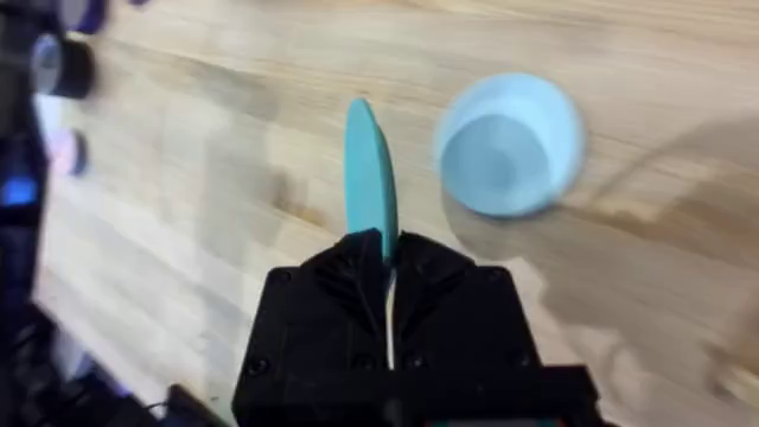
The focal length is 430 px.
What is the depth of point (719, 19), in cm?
28.0
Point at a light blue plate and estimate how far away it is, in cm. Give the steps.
Location: (510, 135)
Endpoints: (434, 145), (584, 145)
Span in pixels = 584 - 434 = 150 px
Physical span ≈ 11.9 cm
Depth = focal length × physical span / span in pixels = 430 × 11.9 / 150 = 34.1 cm
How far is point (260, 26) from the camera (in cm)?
49.7
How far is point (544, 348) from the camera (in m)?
0.348
